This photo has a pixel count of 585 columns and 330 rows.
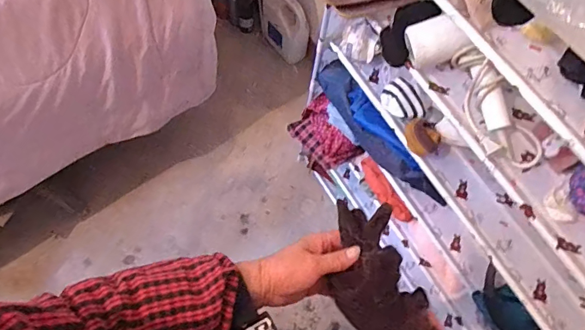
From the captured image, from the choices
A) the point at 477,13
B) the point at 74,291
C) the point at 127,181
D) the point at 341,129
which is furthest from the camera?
the point at 127,181

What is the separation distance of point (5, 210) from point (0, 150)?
0.26 metres

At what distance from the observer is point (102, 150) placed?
4.034 ft

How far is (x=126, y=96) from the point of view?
1070 mm

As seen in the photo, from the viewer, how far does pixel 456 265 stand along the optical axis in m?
0.95

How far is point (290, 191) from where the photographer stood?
1.56 m

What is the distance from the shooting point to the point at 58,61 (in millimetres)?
888

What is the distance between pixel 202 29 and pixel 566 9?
2.666 feet

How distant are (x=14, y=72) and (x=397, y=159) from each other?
2.784ft

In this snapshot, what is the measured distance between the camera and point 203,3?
0.98 metres

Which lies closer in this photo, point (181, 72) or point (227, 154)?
point (181, 72)

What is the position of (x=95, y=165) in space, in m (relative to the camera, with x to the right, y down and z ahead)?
(-0.604, 0.001, 1.267)

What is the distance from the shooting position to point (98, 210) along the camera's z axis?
144.0 cm

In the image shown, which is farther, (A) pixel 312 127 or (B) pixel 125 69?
(A) pixel 312 127

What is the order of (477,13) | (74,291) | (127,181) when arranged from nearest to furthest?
(74,291) → (477,13) → (127,181)

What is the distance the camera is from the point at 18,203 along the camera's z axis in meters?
1.17

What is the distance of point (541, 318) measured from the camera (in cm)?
75.9

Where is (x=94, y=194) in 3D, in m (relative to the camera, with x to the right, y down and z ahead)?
(-0.654, 0.096, 1.368)

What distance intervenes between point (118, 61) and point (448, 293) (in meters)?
0.97

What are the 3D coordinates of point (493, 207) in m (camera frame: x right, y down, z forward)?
(0.368, 0.075, 0.819)

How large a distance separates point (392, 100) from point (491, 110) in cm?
24.1

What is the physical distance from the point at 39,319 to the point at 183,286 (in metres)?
0.15

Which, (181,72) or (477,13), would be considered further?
(181,72)
